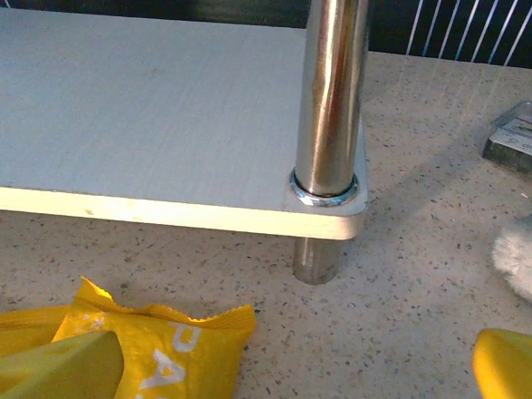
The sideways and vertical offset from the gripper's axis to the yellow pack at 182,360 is 2 in left and 2 in down.
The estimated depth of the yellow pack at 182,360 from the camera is 6 in.
